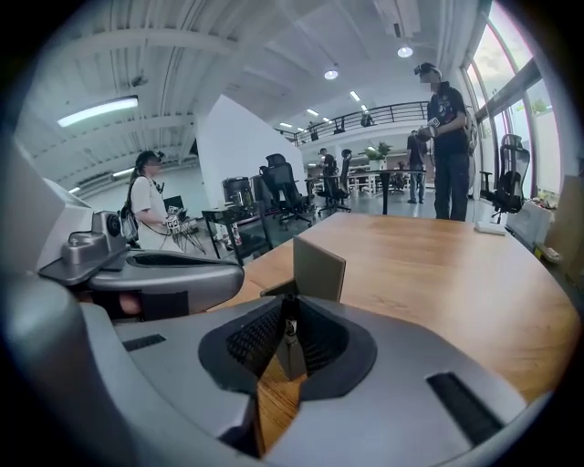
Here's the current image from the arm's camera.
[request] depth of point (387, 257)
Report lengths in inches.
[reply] 13.5 in
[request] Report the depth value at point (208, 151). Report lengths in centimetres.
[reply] 219.7 cm
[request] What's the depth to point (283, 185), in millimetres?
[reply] 1824 mm
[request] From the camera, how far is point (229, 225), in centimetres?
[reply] 128.1 cm
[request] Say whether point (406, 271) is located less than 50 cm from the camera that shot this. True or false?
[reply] True
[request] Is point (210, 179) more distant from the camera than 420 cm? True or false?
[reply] False
